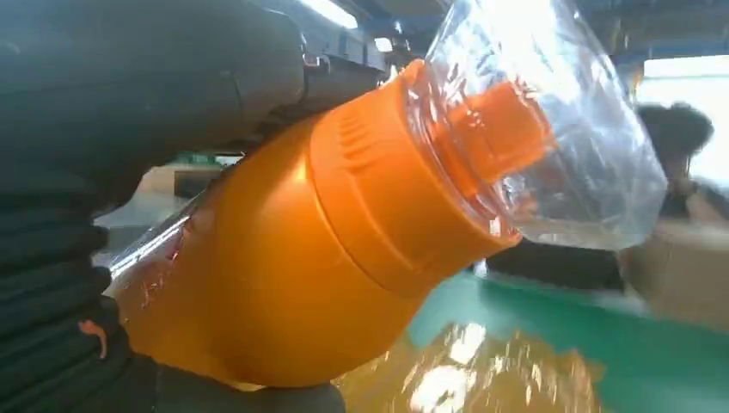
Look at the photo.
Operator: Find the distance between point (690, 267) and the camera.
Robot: 54.8 cm
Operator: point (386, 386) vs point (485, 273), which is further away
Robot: point (485, 273)
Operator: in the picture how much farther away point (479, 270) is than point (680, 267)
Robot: 15.9 cm
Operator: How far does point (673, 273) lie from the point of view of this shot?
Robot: 55.6 cm
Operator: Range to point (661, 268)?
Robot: 56.3 cm
